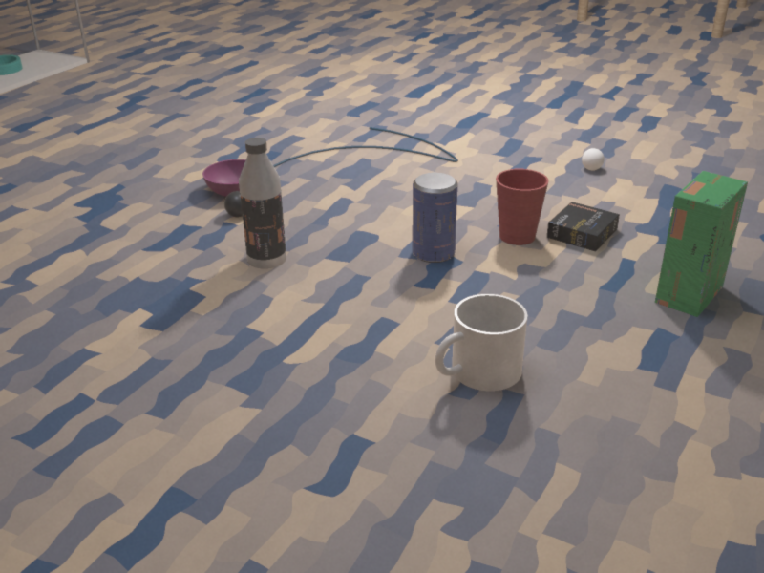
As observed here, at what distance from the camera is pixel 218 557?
79.9 cm

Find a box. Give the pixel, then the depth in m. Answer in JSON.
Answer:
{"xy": [700, 242], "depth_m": 1.086}

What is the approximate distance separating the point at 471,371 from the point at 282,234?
398 mm

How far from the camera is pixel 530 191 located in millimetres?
1250

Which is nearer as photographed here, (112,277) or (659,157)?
(112,277)

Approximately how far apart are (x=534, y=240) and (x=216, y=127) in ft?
2.534

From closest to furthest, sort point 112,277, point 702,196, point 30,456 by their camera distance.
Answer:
point 30,456 < point 702,196 < point 112,277

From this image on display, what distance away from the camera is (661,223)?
136.7cm

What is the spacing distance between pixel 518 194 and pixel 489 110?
0.622 m

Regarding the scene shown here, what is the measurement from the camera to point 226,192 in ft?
4.716

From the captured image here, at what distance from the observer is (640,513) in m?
0.840

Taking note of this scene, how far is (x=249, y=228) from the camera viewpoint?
1.228 m

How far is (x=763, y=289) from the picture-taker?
1193 millimetres

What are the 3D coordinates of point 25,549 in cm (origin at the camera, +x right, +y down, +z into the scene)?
(-34.3, 25.3, 80.9)

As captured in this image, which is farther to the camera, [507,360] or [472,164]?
[472,164]

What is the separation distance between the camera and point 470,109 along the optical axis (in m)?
1.831

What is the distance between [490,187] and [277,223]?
0.441 metres

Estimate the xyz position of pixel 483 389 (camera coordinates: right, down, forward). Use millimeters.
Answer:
(122, 123, 1006)

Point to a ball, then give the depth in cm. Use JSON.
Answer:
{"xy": [233, 203], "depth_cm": 137.5}
